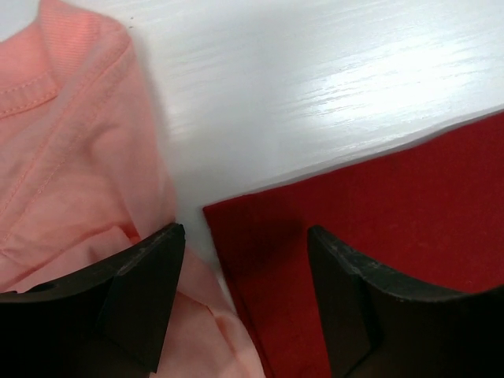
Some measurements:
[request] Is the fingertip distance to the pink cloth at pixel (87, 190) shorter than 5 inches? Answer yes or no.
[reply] Yes.
